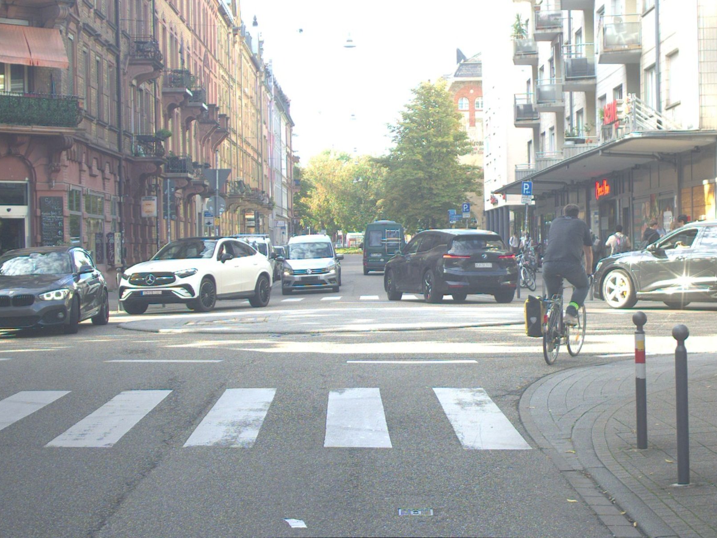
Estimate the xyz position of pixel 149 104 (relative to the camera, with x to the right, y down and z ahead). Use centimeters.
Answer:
(-765, -598, 5619)

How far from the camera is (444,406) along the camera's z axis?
13662 mm

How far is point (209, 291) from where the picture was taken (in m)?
32.3

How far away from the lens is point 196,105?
219ft

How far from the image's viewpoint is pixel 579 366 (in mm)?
17296

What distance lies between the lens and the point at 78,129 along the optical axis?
41019 millimetres

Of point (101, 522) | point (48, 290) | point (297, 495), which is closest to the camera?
point (101, 522)

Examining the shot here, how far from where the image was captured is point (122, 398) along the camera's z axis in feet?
47.0

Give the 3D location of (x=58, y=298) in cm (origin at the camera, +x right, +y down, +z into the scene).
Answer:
(-474, 47, 2430)

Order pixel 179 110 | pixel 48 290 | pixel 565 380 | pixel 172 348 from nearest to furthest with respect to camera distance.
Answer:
pixel 565 380 < pixel 172 348 < pixel 48 290 < pixel 179 110

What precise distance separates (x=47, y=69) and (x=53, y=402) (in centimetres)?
2886

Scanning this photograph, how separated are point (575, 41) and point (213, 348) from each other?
41994 mm

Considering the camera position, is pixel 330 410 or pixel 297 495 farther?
pixel 330 410

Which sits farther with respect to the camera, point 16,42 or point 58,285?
point 16,42

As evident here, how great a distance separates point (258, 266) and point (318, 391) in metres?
19.7

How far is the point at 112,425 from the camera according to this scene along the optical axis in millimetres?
12379

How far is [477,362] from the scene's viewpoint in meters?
18.0

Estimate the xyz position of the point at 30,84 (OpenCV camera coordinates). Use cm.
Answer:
(-895, -501, 4200)

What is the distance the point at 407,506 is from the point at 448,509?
24 centimetres

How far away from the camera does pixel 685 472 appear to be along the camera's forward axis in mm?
9658

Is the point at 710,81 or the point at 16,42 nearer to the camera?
the point at 710,81

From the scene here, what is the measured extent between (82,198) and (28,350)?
72.9 ft

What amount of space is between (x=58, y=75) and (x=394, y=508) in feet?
114
